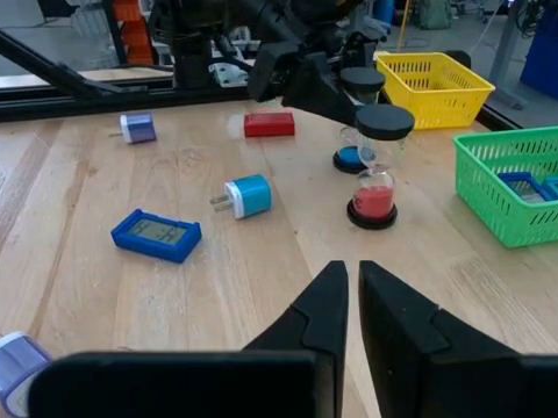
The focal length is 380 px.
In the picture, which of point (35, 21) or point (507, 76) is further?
point (35, 21)

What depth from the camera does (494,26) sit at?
345.2 centimetres

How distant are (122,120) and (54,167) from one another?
88mm

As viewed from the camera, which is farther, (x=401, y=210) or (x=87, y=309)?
(x=401, y=210)

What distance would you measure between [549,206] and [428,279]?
10.6cm

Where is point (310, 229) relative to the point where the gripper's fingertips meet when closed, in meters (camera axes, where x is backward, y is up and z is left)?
(-0.224, 0.001, -0.008)

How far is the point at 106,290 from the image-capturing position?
28.7 centimetres

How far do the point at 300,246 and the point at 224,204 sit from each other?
8.1cm

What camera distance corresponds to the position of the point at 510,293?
0.266 m

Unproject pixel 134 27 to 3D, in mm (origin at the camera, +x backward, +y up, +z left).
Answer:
(-2367, 1100, 868)

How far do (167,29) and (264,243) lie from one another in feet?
1.091

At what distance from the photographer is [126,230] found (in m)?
0.317

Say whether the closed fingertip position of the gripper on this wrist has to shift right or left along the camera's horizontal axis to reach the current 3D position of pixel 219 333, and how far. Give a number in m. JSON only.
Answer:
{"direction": "left", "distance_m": 0.060}

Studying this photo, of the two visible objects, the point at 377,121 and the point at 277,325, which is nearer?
the point at 277,325

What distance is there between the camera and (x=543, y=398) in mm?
33

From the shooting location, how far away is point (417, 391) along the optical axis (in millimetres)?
60

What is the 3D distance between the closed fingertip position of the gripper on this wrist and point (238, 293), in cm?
18.4

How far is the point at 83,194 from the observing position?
383 millimetres

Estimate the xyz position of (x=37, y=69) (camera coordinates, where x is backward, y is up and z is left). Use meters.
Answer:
(-0.489, 0.171, 0.293)

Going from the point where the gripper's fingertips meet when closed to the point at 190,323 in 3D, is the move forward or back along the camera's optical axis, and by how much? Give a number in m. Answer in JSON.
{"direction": "forward", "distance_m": 0.154}

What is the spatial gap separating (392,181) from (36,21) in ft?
13.732

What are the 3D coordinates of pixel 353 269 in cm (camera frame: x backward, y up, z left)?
(-29.2, -4.8, -5.9)

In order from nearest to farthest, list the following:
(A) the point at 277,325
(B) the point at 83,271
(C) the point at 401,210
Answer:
1. (A) the point at 277,325
2. (B) the point at 83,271
3. (C) the point at 401,210

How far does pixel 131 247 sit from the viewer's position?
1.033 feet

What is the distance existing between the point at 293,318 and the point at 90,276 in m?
0.273

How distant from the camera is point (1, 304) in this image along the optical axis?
0.920 ft

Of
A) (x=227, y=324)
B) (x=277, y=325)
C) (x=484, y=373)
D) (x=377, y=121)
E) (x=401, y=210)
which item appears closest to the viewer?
(x=484, y=373)
